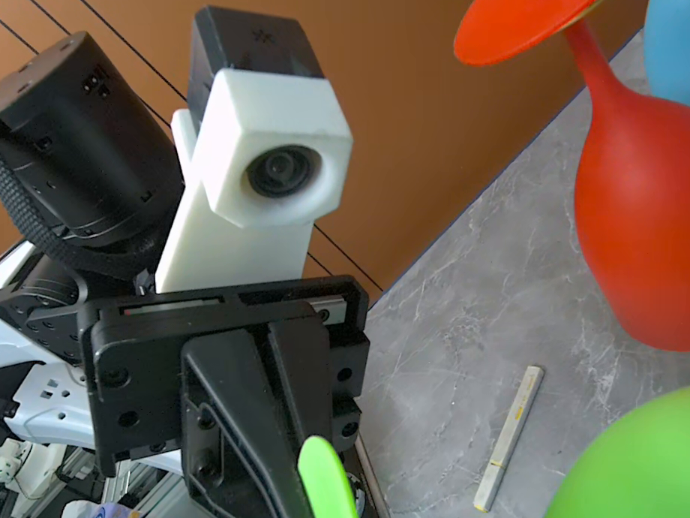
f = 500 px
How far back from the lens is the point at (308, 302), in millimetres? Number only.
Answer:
194
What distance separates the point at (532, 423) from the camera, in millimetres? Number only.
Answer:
424
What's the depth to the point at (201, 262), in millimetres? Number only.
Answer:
180
